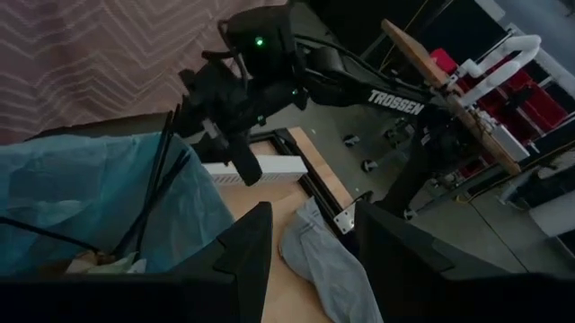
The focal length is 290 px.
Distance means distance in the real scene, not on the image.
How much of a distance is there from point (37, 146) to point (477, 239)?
404.8 centimetres

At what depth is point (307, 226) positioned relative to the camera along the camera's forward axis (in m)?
0.602

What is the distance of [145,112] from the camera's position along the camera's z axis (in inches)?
55.12

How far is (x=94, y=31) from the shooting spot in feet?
3.006

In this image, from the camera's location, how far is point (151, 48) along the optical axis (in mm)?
1100

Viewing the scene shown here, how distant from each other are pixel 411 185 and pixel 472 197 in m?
4.216

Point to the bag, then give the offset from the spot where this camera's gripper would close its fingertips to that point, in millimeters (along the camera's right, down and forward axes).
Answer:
[81, 197], offset (-206, 13, 161)

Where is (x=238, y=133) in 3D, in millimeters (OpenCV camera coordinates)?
(-65, -40, 374)

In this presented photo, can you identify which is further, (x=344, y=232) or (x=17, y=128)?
(x=17, y=128)

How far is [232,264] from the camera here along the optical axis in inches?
2.43

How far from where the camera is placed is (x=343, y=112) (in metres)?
3.335

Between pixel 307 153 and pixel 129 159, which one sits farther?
pixel 307 153

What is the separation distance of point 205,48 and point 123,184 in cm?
111.7

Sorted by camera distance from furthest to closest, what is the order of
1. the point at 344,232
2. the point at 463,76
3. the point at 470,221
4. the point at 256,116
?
the point at 470,221
the point at 463,76
the point at 344,232
the point at 256,116

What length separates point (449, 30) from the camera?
3868 mm

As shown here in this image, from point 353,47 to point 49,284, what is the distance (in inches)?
199.85

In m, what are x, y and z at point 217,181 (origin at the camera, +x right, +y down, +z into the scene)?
(-0.149, 0.037, 0.606)

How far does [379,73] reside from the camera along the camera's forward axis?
42.3 centimetres
